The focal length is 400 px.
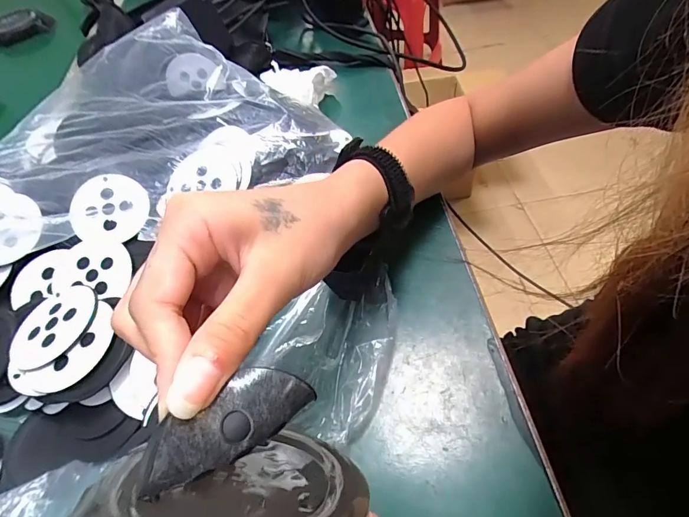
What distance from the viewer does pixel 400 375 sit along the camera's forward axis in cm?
26.4

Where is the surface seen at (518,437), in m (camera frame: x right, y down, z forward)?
(0.103, 0.105, 0.236)

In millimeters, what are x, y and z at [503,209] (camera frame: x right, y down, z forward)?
(508, -156, 1278)

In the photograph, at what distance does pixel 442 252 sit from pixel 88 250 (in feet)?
0.92

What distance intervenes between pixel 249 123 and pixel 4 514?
12.25 inches

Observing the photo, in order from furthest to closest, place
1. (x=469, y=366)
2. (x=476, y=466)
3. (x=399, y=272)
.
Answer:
(x=399, y=272) > (x=469, y=366) > (x=476, y=466)

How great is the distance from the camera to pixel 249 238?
0.16 m

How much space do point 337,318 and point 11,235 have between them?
0.27m

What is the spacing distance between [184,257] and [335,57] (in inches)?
16.87

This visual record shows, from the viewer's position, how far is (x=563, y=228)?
1.29 meters

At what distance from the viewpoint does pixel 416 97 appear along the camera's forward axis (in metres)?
1.37

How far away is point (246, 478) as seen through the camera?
0.14 metres

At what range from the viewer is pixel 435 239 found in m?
0.32

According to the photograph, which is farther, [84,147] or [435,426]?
[84,147]

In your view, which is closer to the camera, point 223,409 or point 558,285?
point 223,409

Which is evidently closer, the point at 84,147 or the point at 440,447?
the point at 440,447

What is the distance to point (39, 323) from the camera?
274 mm

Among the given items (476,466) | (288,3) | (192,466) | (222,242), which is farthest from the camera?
(288,3)

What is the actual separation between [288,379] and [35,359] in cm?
20.9

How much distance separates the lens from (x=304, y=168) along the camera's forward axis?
34.3 cm

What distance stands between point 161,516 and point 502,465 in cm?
19.2

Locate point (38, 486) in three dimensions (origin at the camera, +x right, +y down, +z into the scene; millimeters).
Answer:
(-181, 135, 236)

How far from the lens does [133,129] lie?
0.36 m
